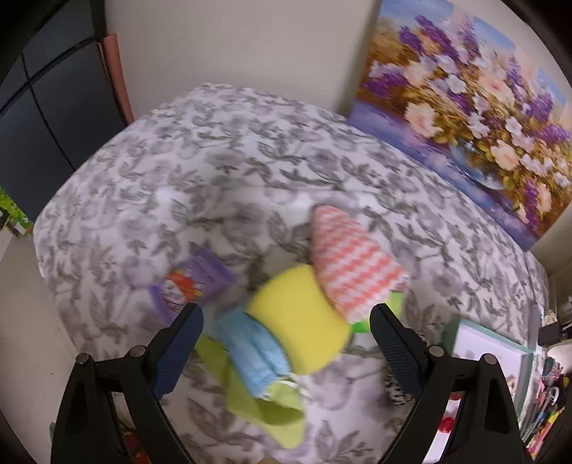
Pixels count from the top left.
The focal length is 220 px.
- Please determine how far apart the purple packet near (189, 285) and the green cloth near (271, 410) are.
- 16 centimeters.
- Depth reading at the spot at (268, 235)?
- 28 centimeters.
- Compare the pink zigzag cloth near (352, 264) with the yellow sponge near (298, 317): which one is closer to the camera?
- The yellow sponge.
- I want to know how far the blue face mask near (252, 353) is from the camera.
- 19 centimeters.
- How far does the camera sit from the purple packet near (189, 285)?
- 22 centimeters.
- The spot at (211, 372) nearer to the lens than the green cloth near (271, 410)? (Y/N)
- N.
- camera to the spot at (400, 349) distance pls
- 8 centimeters.
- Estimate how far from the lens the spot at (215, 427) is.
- 17 centimeters.
